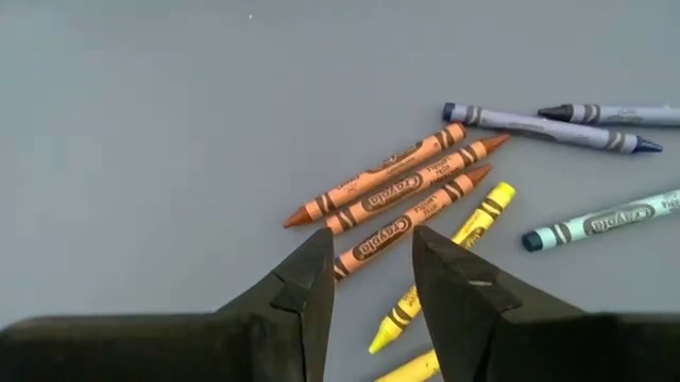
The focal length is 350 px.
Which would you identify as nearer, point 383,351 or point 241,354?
point 241,354

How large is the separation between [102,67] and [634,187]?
0.264 metres

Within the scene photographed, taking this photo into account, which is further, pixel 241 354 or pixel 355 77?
pixel 355 77

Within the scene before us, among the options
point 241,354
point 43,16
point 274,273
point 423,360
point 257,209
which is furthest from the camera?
point 43,16

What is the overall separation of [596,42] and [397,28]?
9.3cm

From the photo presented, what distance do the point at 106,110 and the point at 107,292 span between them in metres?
0.092

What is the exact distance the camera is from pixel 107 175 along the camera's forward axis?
0.172 metres

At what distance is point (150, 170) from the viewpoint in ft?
0.560

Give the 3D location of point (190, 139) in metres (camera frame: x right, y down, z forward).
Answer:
(-0.073, -0.026, 0.171)

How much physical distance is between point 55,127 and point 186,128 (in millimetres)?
72

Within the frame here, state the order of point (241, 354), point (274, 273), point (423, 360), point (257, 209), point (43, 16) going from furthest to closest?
point (43, 16)
point (257, 209)
point (423, 360)
point (274, 273)
point (241, 354)

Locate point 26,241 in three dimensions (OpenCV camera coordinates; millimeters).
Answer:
(-154, 25, 170)

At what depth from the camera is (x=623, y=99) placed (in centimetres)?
15.5

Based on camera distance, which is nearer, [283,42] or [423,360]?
[423,360]

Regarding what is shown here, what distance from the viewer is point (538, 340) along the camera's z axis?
49mm

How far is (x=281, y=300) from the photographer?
6.3 centimetres

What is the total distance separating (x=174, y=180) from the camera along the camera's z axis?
16.8cm

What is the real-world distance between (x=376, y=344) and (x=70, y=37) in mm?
224

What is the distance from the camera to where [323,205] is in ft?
0.508

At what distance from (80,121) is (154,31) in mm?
61

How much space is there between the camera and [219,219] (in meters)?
0.163

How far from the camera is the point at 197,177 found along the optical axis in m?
0.168

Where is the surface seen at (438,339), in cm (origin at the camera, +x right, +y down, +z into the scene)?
(2.5, 3.7, 8.6)
